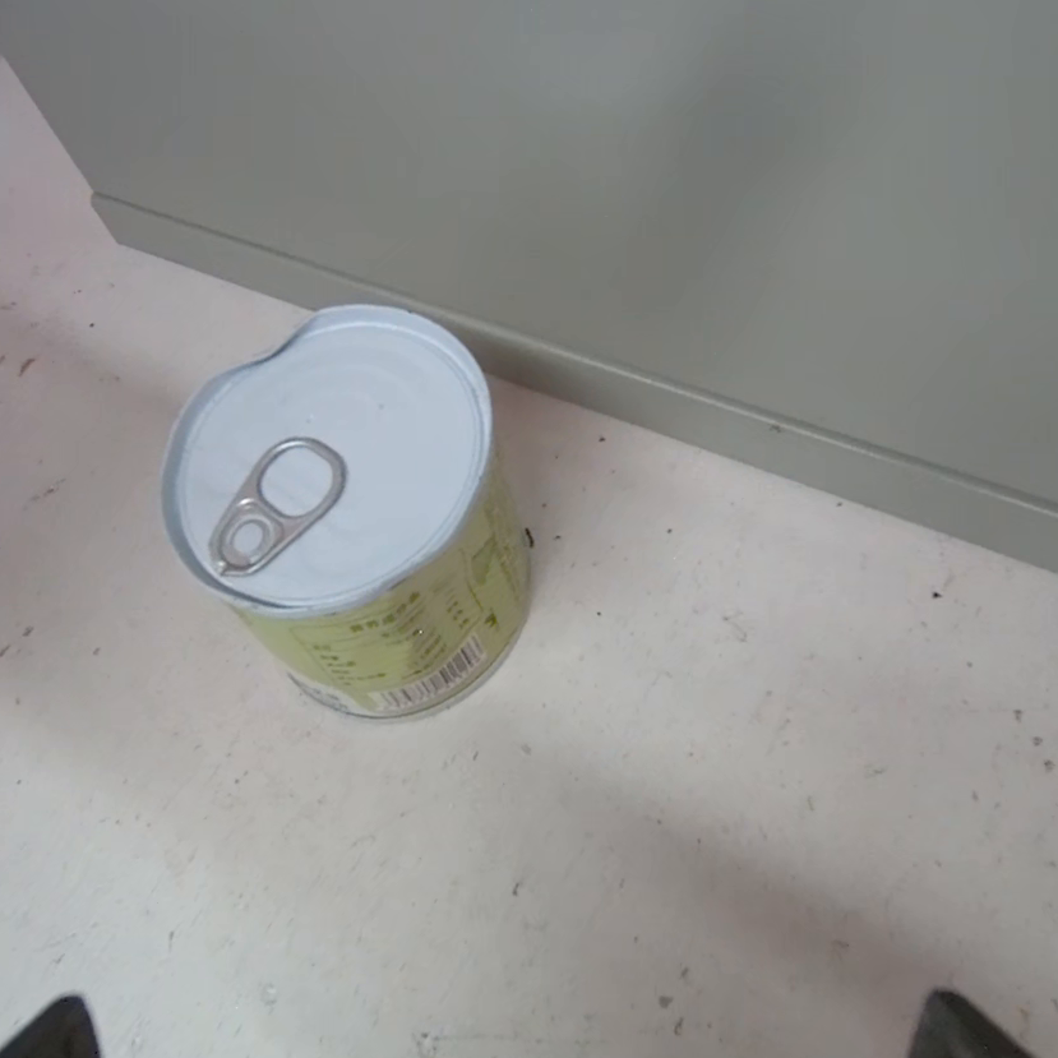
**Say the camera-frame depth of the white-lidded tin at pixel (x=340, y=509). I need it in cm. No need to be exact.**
The depth is 18 centimetres.

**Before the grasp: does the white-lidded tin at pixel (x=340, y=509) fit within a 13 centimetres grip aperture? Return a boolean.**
true

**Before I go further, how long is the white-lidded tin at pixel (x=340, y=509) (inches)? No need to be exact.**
close to 4 inches

